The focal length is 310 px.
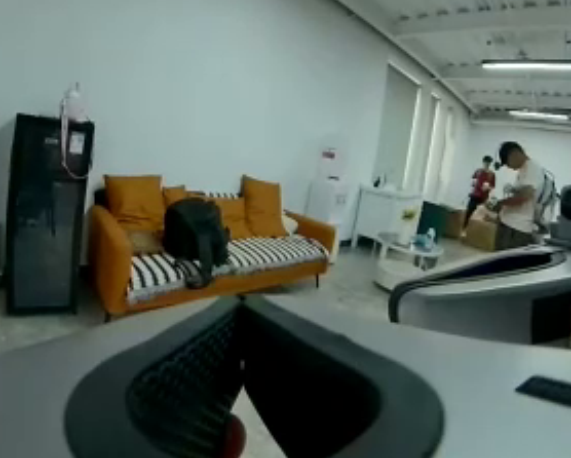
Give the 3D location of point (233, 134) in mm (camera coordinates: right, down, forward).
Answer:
(-385, -700, 2217)

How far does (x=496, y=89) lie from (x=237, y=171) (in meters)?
4.82

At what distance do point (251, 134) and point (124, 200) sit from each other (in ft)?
3.72

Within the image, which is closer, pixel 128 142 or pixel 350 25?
pixel 128 142

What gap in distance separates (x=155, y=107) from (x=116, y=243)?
0.93 meters

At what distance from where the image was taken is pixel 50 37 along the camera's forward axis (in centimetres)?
113.2

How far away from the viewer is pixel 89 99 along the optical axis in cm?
142.1

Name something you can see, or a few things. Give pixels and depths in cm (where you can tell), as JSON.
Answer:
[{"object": "black cabinet", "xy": [44, 208], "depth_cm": 119.9}, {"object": "person", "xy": [514, 185]}, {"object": "bag", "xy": [194, 231], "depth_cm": 156.6}]

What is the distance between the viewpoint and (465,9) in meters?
2.52

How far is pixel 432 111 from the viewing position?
15.175ft

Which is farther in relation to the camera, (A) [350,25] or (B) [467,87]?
(B) [467,87]

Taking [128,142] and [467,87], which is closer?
[128,142]

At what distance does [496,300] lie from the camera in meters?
0.15

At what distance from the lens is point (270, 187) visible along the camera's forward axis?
254.1 cm

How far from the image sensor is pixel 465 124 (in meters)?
5.08

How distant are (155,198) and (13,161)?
87.9 centimetres

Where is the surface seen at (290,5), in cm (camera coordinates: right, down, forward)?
(10.5, -188.7, 220.5)

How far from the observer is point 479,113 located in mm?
5061
